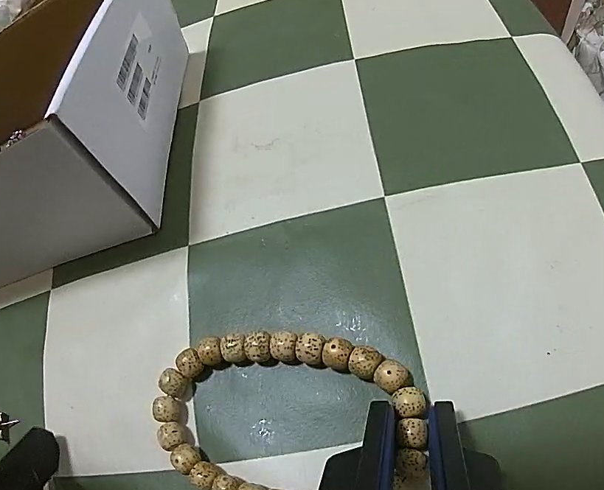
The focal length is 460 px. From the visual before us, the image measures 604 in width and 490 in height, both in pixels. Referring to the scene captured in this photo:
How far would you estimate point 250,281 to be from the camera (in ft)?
0.51

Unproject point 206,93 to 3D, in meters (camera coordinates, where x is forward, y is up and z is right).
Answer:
(0.210, 0.073, -0.048)

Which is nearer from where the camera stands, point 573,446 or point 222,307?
point 573,446

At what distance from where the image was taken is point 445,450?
0.278ft

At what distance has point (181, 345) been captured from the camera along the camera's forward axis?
0.15 meters

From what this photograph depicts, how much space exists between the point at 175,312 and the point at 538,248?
12.6 centimetres

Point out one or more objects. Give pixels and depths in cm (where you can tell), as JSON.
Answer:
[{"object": "bead bracelet", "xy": [267, 411]}, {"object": "checkered table", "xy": [488, 256], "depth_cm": 13.6}]

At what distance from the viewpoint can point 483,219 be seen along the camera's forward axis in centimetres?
14.2

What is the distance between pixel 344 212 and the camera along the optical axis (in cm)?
15.7

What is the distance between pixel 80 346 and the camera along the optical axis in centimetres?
16.4

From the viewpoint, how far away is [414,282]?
138 mm

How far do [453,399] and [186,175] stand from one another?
135 mm

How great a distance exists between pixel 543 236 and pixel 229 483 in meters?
0.13

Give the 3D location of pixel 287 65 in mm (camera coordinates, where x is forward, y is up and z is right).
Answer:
(204, 84, -10)

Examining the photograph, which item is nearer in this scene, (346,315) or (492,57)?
(346,315)

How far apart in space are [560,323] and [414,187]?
0.07m

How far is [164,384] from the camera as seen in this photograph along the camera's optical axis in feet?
0.46

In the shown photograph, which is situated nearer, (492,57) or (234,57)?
(492,57)
